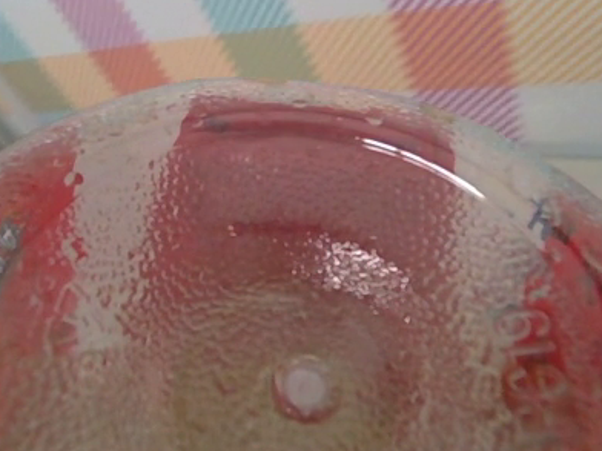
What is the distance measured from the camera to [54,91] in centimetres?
72.9

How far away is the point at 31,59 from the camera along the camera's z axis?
27.13 inches

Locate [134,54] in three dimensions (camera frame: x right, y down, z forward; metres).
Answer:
(-0.179, -0.185, 0.627)

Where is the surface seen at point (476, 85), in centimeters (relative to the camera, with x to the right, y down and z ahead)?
(15.2, -12.3, 52.8)

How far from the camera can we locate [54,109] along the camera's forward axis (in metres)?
0.763

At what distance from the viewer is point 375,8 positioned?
0.492 meters

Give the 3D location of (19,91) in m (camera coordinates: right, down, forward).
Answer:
(-0.370, -0.176, 0.754)

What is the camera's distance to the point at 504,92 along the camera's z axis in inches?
20.73

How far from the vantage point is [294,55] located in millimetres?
562

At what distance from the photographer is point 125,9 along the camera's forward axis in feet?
1.888

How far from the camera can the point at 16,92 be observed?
75.5 cm

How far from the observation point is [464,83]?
1.741 ft
